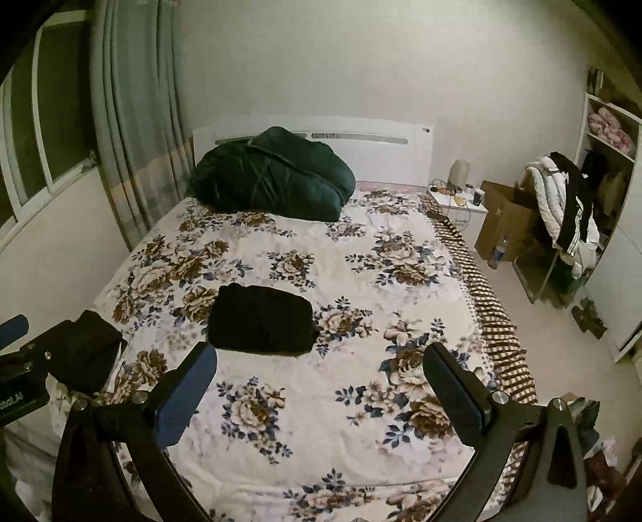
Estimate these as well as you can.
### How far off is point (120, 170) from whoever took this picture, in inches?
It's roughly 36.9 inches from the lens.

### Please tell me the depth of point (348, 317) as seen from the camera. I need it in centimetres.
78.5 centimetres, roughly.

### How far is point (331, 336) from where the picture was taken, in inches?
The depth is 28.7 inches.

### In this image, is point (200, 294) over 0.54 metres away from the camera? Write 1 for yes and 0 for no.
1

